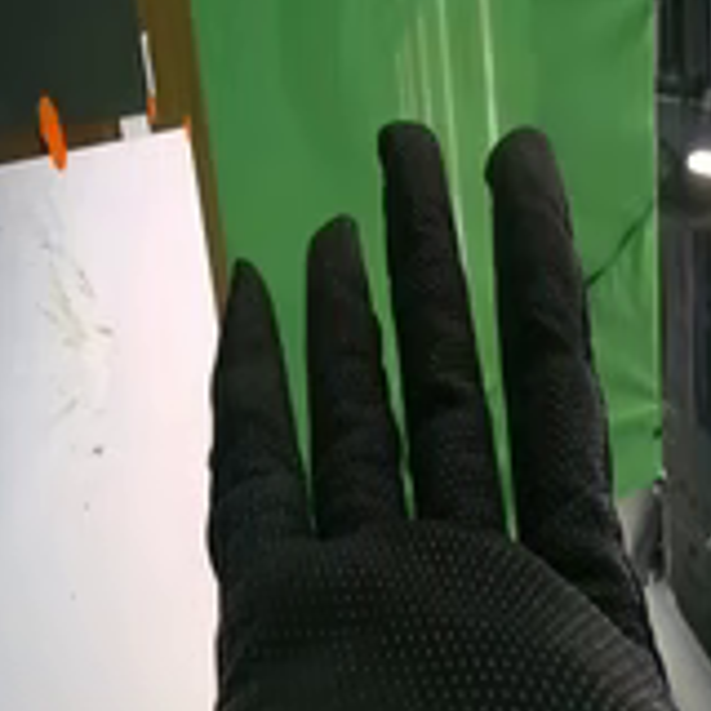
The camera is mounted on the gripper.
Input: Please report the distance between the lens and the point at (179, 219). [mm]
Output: around 390 mm
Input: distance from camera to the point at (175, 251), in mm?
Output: around 375 mm
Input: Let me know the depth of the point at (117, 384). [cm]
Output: around 29 cm
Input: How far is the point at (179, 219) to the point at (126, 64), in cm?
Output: around 8 cm
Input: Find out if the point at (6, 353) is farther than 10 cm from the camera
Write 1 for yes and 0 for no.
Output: 1
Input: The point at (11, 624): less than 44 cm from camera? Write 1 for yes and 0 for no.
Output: 1
